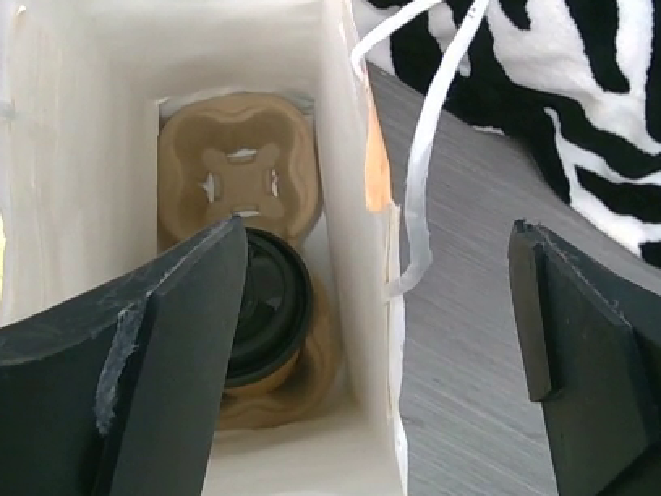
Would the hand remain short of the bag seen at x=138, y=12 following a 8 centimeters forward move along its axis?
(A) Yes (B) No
A
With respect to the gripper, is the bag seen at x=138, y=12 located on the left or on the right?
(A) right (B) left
B
